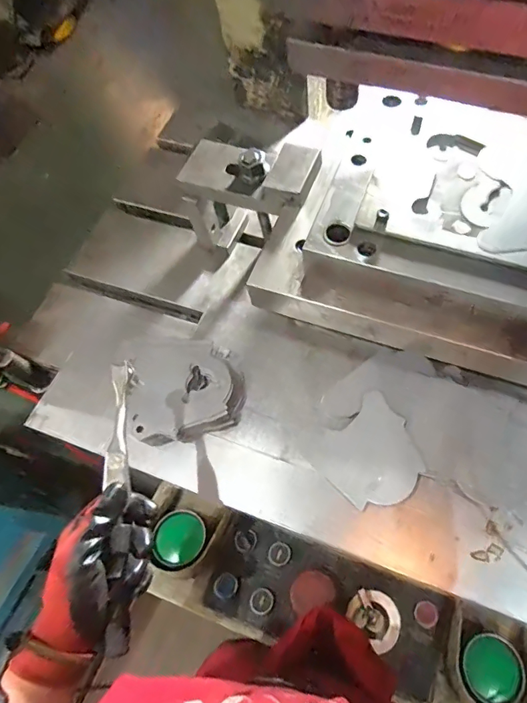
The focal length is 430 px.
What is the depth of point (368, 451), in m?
0.548
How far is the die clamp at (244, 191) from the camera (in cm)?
62.7
